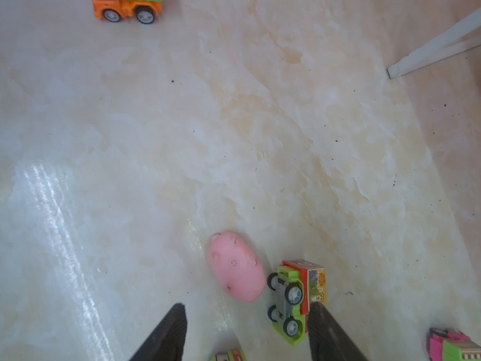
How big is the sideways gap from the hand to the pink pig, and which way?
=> 0.6 centimetres to the left to line up with the pink pig.
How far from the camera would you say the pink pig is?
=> I'd estimate 14.9 centimetres.
